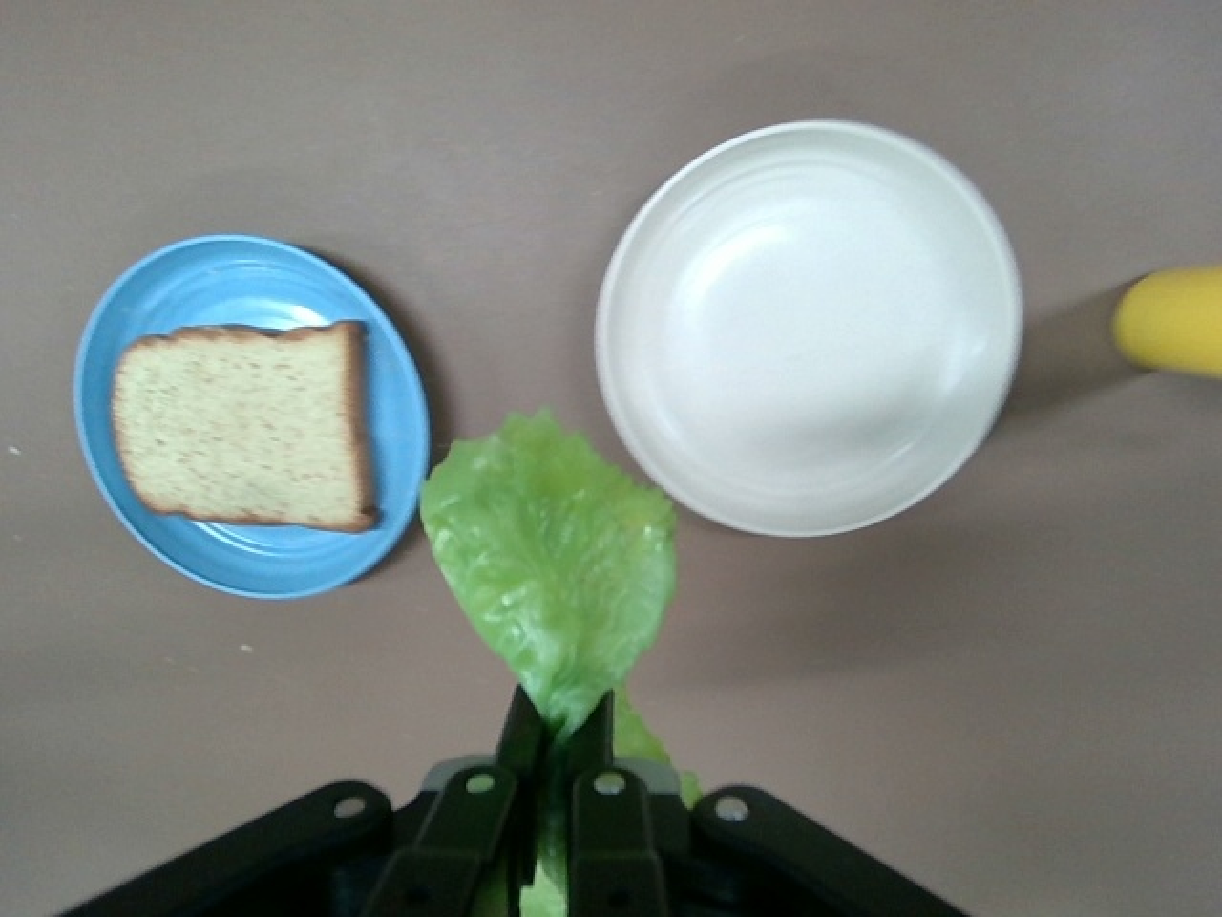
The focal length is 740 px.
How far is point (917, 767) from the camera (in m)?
0.428
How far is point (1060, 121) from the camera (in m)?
0.348
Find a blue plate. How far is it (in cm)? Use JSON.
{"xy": [251, 279], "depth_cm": 38.7}
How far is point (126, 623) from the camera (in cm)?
46.2
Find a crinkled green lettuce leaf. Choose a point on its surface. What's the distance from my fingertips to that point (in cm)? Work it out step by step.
Where the fingertips would meet: pixel (567, 731), depth ≈ 16.4 cm
Crinkled green lettuce leaf: pixel (554, 554), depth ≈ 15.2 cm
Ahead = object depth - fingertip depth = 15.2 - 16.4 = -1.2 cm
Right of the fingertips ≈ -0.2 cm
Down from the fingertips ≈ -4.1 cm
Straight-line distance = sqrt(ahead^2 + right^2 + down^2) = sqrt((-1.2)^2 + (-0.2)^2 + (-4.1)^2) = 4.3 cm
